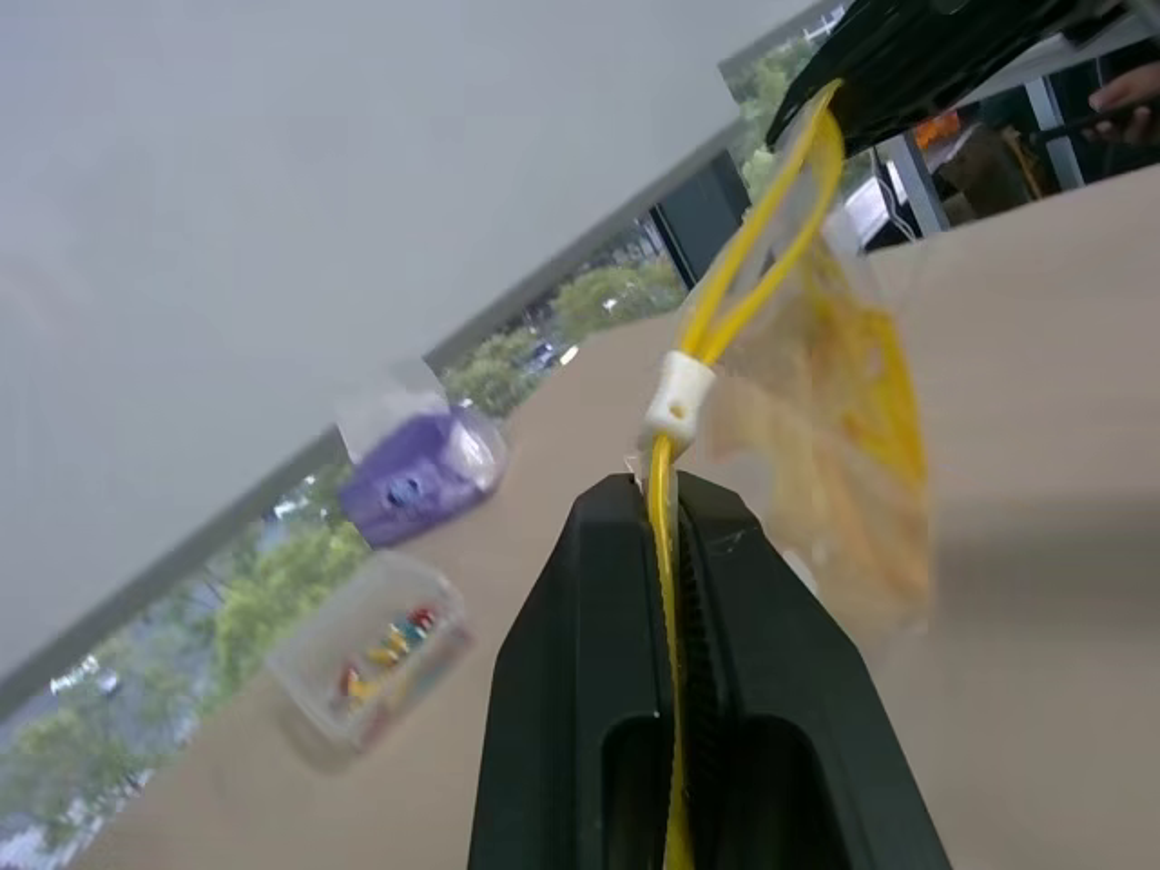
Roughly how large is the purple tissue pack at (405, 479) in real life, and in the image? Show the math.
Real size ≈ 13.9 cm
Opposite edges: (345, 510), (499, 433)
Size in the image = √((499 - 345)² + (510 - 433)²) = 172 px
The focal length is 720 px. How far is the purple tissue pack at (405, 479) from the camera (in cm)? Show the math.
Distance = focal length · real size / size in the image = 720 · 13.9 / 172 = 58.2 cm
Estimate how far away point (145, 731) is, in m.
0.615
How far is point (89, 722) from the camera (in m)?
0.592
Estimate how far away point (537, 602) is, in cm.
7.4
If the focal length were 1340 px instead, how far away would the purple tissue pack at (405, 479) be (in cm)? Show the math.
Distance = focal length · real size / size in the image = 1340 · 13.9 / 172 = 108.3 cm
